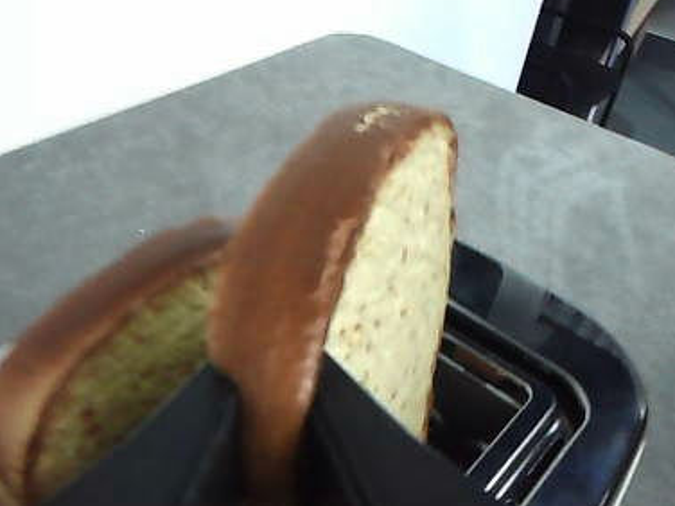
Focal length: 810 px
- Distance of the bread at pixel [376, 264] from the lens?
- About 0.141 m.
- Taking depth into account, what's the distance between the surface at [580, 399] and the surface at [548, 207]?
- About 0.468 m.
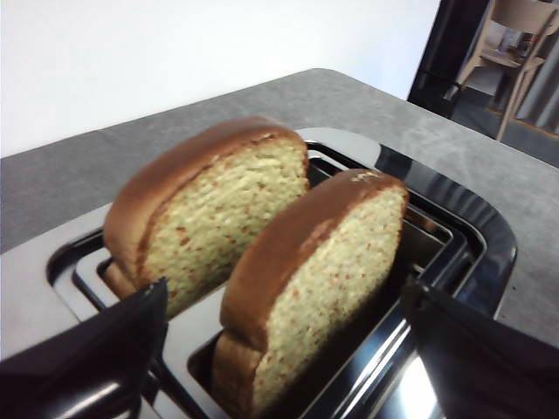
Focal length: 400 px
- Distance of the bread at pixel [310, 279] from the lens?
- About 0.127 m.
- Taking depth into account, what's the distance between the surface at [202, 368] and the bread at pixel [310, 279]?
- About 0.048 m.
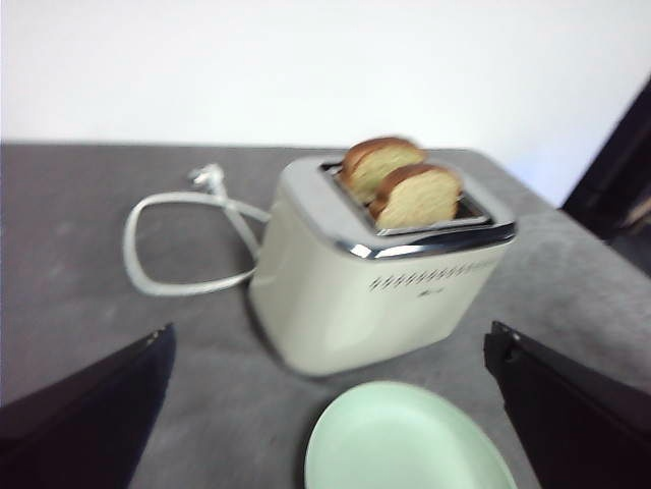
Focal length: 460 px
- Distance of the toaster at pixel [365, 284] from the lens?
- About 0.401 m.
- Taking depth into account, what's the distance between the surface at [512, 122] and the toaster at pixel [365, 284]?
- About 0.980 m.
